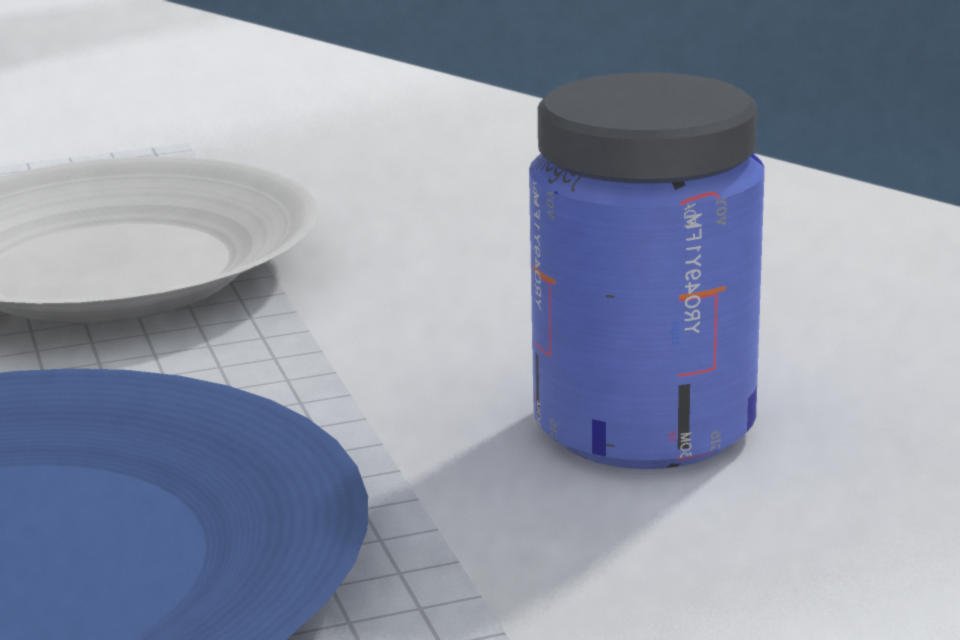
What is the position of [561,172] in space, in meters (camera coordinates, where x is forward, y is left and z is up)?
(0.506, -0.023, 0.041)

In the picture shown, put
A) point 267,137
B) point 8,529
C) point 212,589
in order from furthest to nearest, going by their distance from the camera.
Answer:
point 267,137 → point 8,529 → point 212,589

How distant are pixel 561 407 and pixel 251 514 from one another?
9.6 centimetres

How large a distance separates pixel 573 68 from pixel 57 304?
316.7 cm

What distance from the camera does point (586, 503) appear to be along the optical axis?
51.1cm

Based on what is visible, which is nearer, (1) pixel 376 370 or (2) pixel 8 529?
(2) pixel 8 529

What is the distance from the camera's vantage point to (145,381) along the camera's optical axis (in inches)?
21.98

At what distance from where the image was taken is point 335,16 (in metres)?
4.187

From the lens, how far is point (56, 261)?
68.5 centimetres

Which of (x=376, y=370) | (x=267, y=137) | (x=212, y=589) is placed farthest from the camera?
(x=267, y=137)

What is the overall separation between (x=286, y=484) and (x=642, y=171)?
0.129m

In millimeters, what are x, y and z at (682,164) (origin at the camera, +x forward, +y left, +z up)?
(490, -54, 42)

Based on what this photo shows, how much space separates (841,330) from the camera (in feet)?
2.023

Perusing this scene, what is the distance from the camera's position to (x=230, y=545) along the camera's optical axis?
480 millimetres

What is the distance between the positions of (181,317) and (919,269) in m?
0.266

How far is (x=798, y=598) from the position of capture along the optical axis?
462 mm

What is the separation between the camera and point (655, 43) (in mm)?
3882

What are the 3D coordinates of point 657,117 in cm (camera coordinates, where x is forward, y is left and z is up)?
(49.8, -4.8, 5.5)

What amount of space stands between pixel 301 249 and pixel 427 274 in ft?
0.188

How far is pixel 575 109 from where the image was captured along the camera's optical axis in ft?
1.664

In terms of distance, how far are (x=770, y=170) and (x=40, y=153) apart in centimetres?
32.5

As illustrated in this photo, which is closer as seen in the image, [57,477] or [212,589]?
[212,589]

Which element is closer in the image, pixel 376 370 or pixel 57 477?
pixel 57 477
